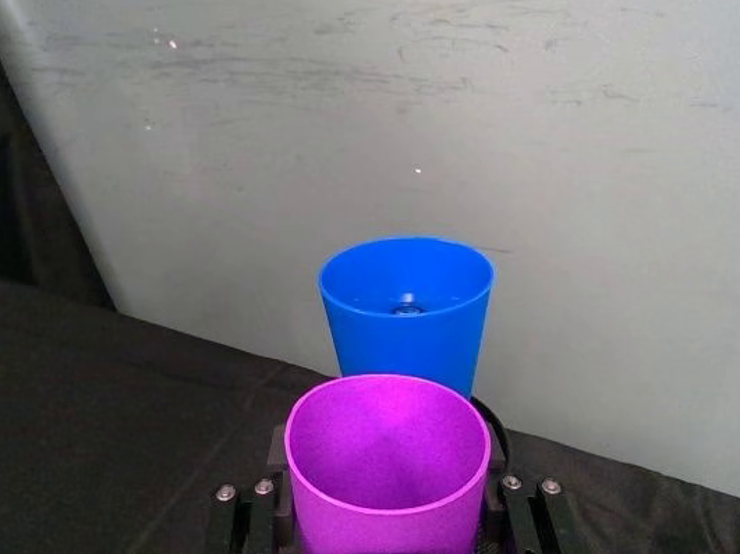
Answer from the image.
distance from camera to point (x=336, y=27)?
=> 0.572 m.
Please report the distance between the lens and point (x=648, y=110).
=> 0.498 m.
Q: distance between point (x=611, y=336) and point (x=336, y=27)?
=> 0.460 m.
Depth of point (x=611, y=336) from the viewer?
=> 0.640 m.
Say the depth of point (x=535, y=102).
=> 0.533 m.
Report the depth value at point (x=389, y=85).
=> 0.584 m.
